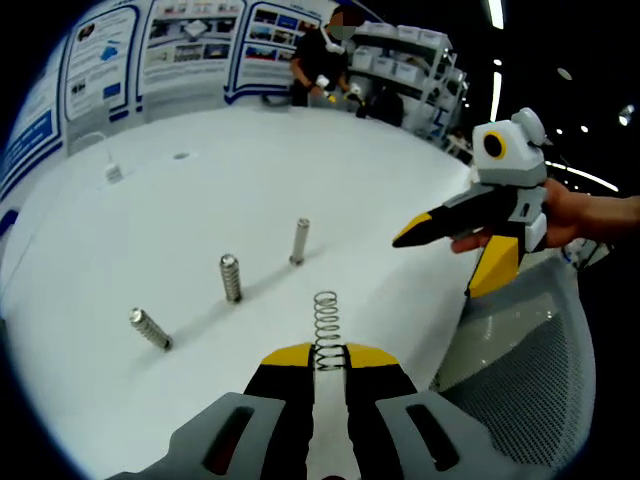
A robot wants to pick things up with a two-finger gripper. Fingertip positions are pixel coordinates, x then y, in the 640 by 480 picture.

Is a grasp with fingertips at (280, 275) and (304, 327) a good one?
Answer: No

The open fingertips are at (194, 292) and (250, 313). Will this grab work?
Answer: No

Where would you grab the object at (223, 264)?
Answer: [[225, 309], [238, 258]]

